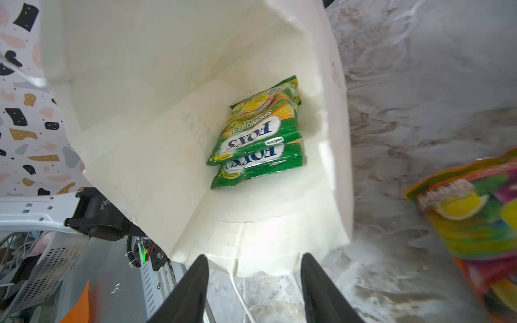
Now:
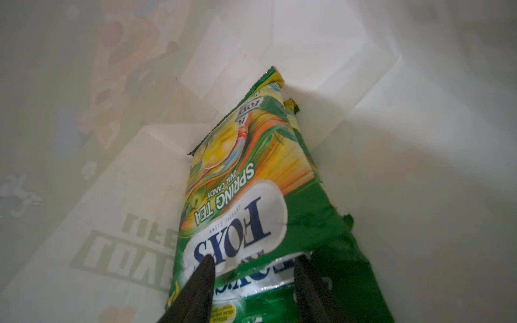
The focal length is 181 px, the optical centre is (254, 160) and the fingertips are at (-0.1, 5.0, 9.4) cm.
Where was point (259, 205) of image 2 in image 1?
[269, 123]
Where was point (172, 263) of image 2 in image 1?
[212, 148]
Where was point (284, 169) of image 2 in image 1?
[284, 112]
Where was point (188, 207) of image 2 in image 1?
[228, 127]
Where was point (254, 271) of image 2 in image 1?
[261, 143]
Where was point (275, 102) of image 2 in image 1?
[290, 91]
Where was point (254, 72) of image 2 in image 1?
[284, 73]
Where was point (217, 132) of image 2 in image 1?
[255, 97]
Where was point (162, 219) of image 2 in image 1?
[212, 128]
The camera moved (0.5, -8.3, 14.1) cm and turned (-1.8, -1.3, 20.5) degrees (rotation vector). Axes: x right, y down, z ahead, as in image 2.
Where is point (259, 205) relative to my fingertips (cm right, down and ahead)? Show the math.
Match in image 1: (269, 123)
Lens distortion: small, but non-square pixels can throw off triangulation
Estimated depth ≈ 10.5 cm
Right of the camera = (x − centre x) × depth / focal length = (259 − 254) × 10.5 / 181 = 0.3 cm
Down from the camera = (y − centre y) × depth / focal length = (205 − 160) × 10.5 / 181 = 2.6 cm
From the fingertips = (right, down, depth) − fingertips = (0.3, 2.6, 10.5) − (-0.1, 5.0, 9.4) = (0.4, -2.4, 1.1) cm
Is that point where the fingertips would close? no
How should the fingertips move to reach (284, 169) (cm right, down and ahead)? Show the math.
Match in image 1: (284, 112)
Lens distortion: small, but non-square pixels can throw off triangulation
Estimated depth ≈ 10.3 cm
Right of the camera = (x − centre x) × depth / focal length = (284 − 254) × 10.3 / 181 = 1.7 cm
Down from the camera = (y − centre y) × depth / focal length = (169 − 160) × 10.3 / 181 = 0.5 cm
From the fingertips = (right, down, depth) − fingertips = (1.7, 0.5, 10.3) − (-0.1, 5.0, 9.4) = (1.8, -4.5, 0.9) cm
Is that point where the fingertips would close? no
